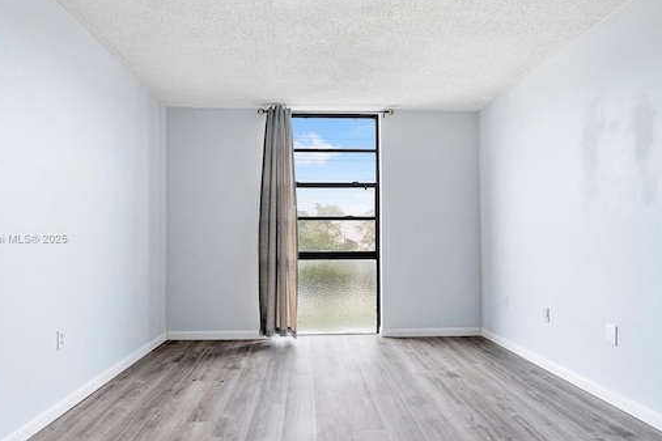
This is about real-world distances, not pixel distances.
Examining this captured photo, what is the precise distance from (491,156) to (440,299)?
61.8 inches

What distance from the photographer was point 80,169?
2817 mm

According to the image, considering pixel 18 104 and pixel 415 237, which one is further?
pixel 415 237

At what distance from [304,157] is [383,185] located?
915mm

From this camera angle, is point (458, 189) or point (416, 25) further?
point (458, 189)

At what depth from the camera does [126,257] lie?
349cm

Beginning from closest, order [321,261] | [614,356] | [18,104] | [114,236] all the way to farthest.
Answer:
[18,104] < [614,356] < [114,236] < [321,261]

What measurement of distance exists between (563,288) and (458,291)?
59.3 inches

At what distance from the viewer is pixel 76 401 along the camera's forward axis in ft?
8.61

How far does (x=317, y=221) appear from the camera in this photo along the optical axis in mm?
4759

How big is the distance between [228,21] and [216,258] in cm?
243

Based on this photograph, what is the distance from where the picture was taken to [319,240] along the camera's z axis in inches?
186

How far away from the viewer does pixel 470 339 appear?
14.7 ft

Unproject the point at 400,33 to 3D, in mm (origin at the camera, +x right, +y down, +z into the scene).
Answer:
(466, -1248, 3015)

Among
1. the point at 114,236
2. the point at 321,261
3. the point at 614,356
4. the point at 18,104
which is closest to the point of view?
the point at 18,104

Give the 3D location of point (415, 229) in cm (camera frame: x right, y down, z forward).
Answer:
(90, 10, 474)

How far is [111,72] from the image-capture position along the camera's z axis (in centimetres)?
330

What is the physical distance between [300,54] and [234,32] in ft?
1.80

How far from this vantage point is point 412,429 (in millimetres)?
2307

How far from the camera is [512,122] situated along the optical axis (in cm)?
413

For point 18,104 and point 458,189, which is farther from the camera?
point 458,189

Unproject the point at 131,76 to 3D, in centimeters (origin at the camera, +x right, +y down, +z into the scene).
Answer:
(-167, -120, 368)

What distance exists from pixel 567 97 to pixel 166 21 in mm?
2826
